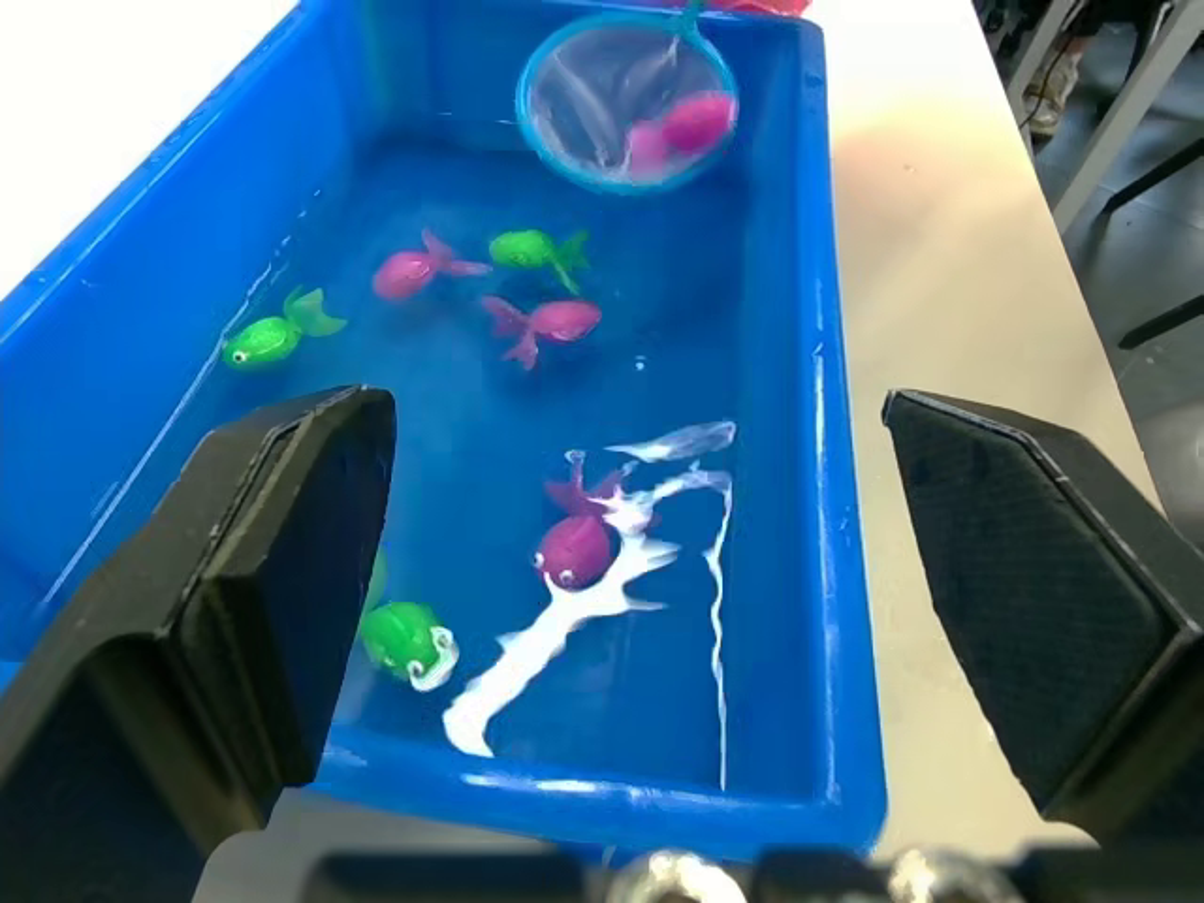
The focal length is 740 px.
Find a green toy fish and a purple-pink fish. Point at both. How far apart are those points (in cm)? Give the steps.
Green toy fish: at (529, 249), depth ≈ 25.7 cm
Purple-pink fish: at (557, 320), depth ≈ 23.9 cm
Gap across the image ≈ 3.0 cm
Depth gap = 25.7 - 23.9 = 1.8 cm
Straight-line distance = √(gap across the image² + depth gap²) = √(3.0² + 1.8²) = 3.5 cm
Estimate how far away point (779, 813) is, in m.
0.108
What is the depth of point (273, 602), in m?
0.060
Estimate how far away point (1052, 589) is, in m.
0.066
